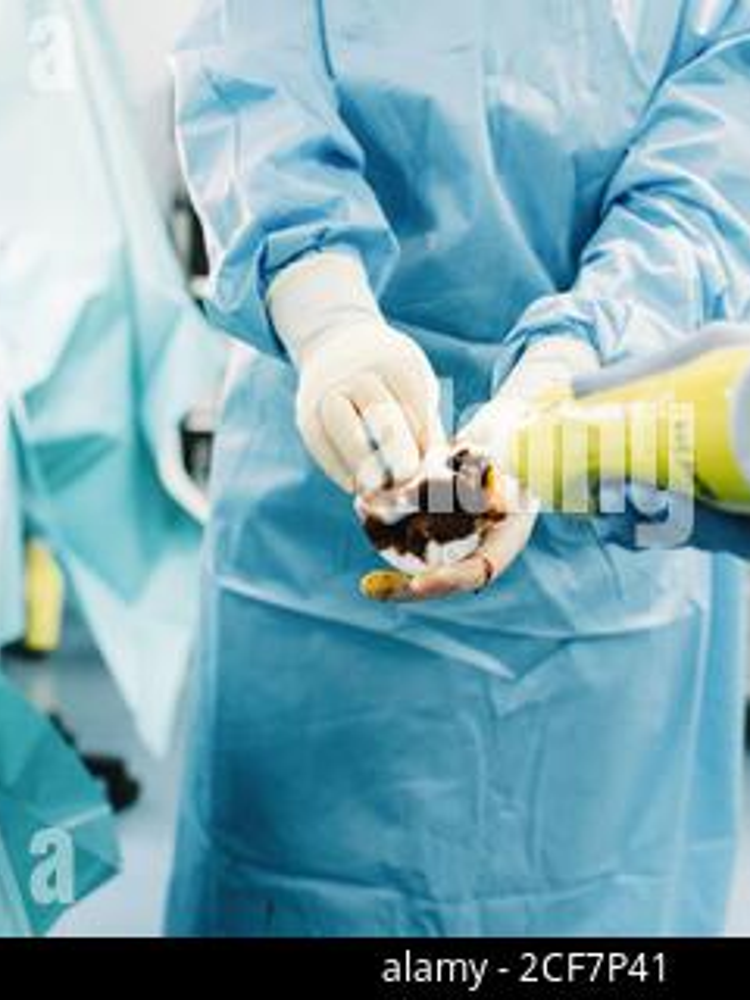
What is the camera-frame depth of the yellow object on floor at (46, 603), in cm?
213.5
